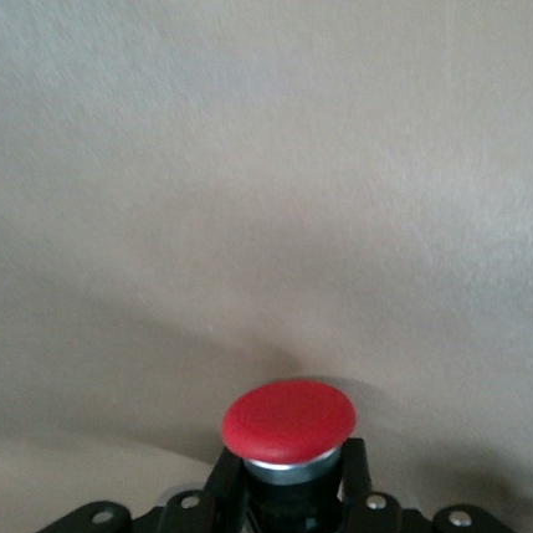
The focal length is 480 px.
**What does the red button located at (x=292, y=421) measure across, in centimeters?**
My estimate is 4.0 centimeters.

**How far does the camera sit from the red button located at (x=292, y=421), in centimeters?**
I'd estimate 14.3 centimeters.

